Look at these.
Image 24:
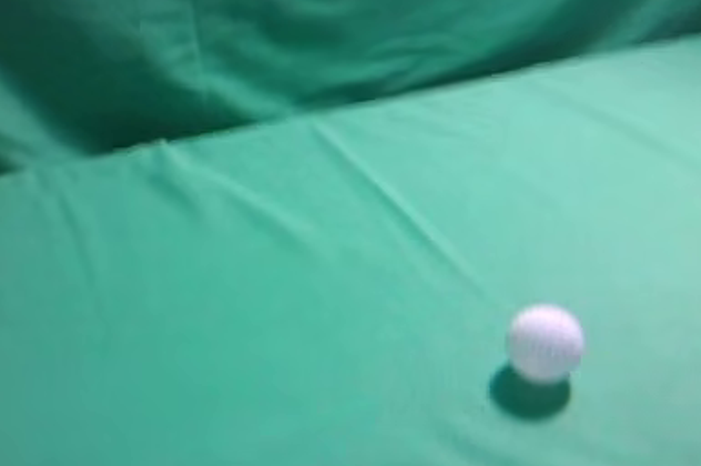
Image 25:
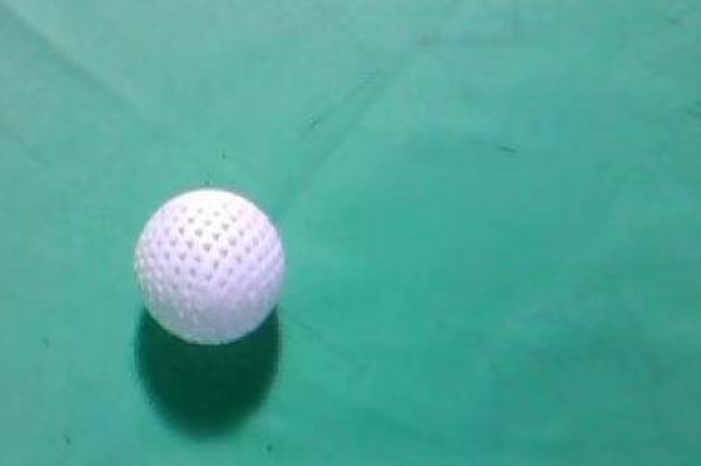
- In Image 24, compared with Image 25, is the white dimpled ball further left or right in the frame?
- Right.
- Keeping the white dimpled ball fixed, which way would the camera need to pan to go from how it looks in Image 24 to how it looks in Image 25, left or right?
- Right.
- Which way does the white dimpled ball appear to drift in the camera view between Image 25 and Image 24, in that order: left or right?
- Right.
